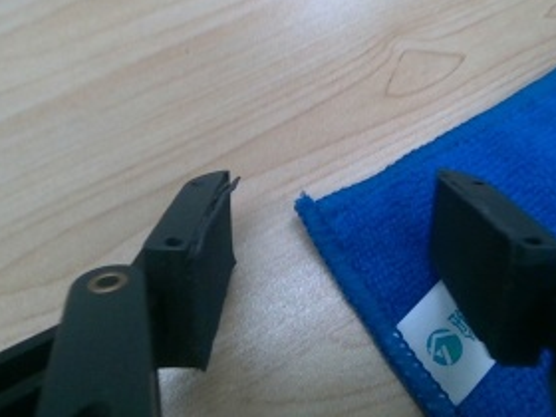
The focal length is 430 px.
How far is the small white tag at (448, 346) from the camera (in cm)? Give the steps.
Actual size ≈ 2.2 cm
Endpoints: (419, 303), (474, 385)
Size in pixels = √((474 − 419)² + (385 − 303)²) = 99 px
Depth = focal length × actual size / size in pixels = 430 × 2.2 / 99 = 9.6 cm
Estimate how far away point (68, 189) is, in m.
0.119
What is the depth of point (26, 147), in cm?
12.4
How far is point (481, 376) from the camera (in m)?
0.092
